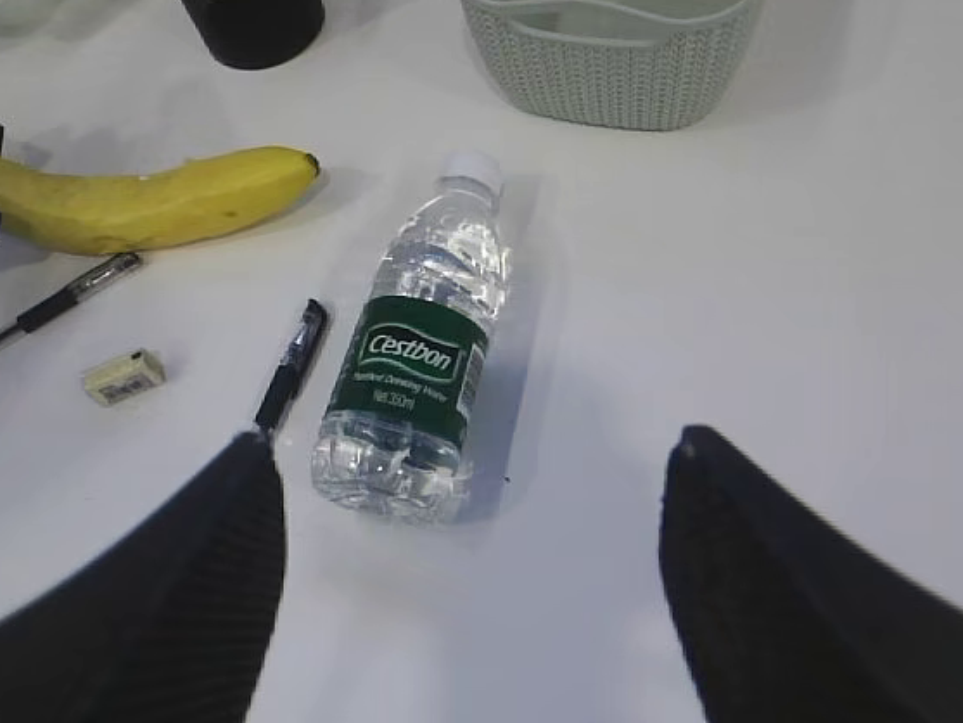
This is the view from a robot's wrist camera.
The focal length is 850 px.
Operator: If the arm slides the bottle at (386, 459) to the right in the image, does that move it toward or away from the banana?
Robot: away from
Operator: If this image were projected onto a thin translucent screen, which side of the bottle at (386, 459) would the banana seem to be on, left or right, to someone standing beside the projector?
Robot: left
